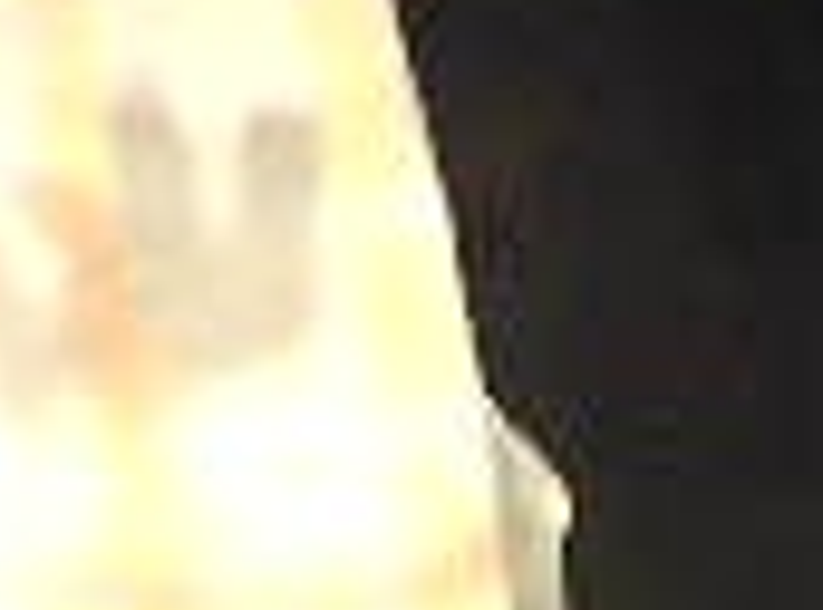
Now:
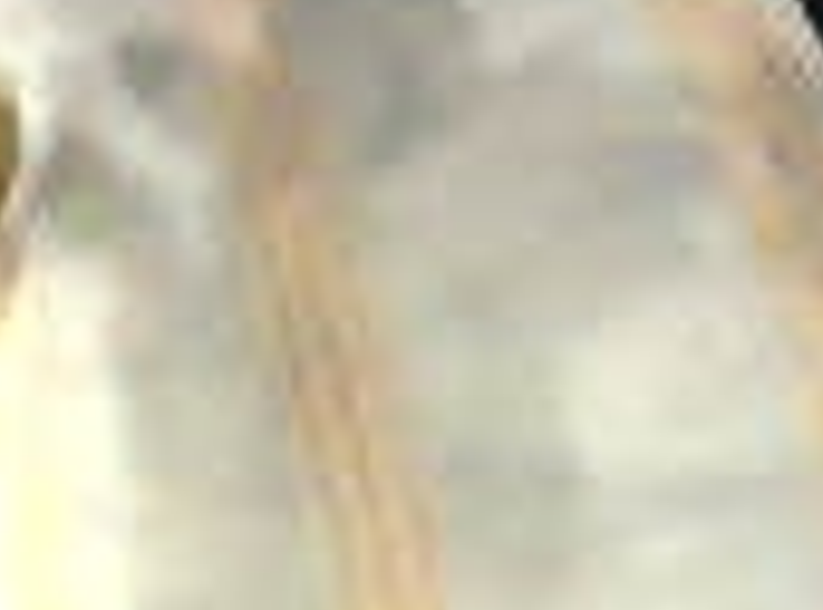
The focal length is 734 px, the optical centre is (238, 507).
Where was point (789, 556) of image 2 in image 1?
[278, 32]
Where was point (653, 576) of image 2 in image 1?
[206, 48]
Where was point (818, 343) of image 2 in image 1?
out of view
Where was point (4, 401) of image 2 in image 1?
out of view
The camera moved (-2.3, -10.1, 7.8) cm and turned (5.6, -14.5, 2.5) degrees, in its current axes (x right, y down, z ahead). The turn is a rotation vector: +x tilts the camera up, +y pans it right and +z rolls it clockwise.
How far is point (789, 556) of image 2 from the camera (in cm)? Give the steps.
Same point in image 1: (278, 32)
Lens distortion: too large to triangulate
Estimated depth ≈ 7.6 cm
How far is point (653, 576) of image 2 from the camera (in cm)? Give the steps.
Same point in image 1: (206, 48)
Lens distortion: too large to triangulate
Estimated depth ≈ 8.4 cm
